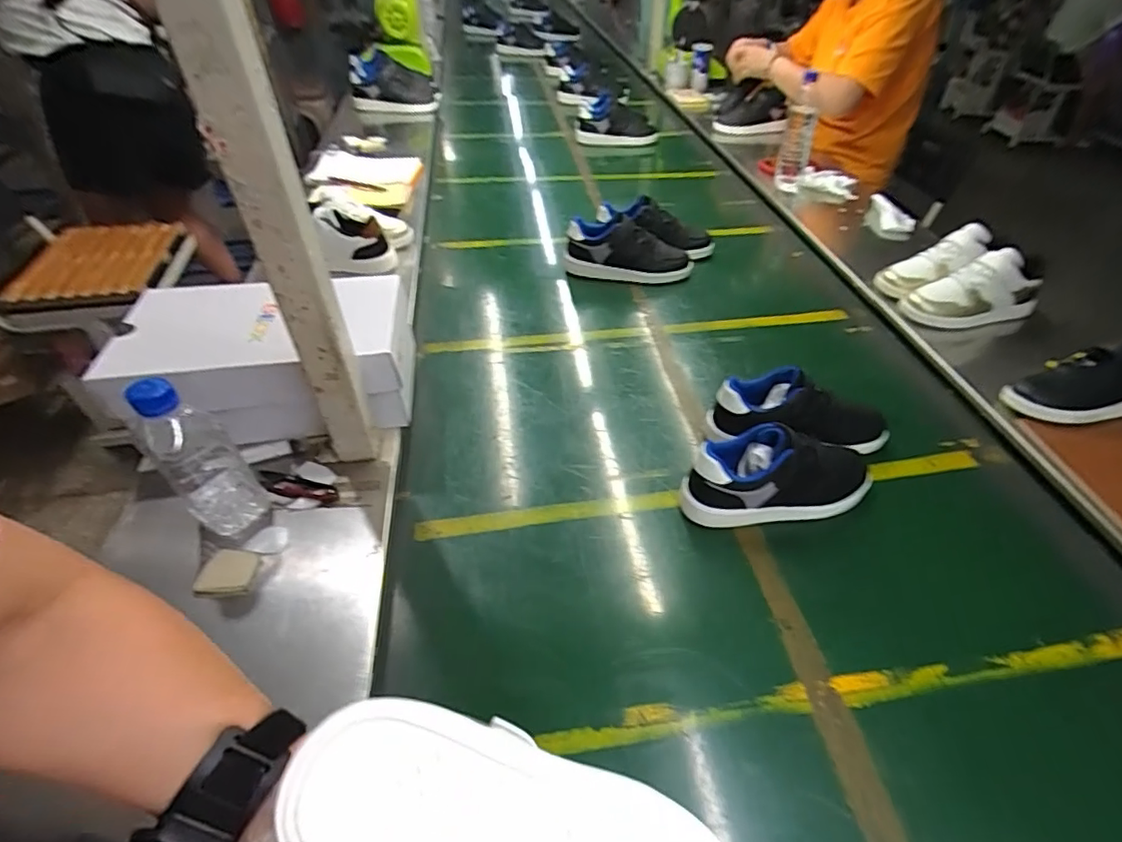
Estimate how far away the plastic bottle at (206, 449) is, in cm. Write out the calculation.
Edges: (137, 379), (255, 533)
Real size ≈ 18.0 cm
Apparent size = √((255 - 137)² + (533 - 379)²) = 194 px
Focal length ≈ 550 px
Distance = focal length · real size / apparent size = 550 · 18.0 / 194 = 51.0 cm
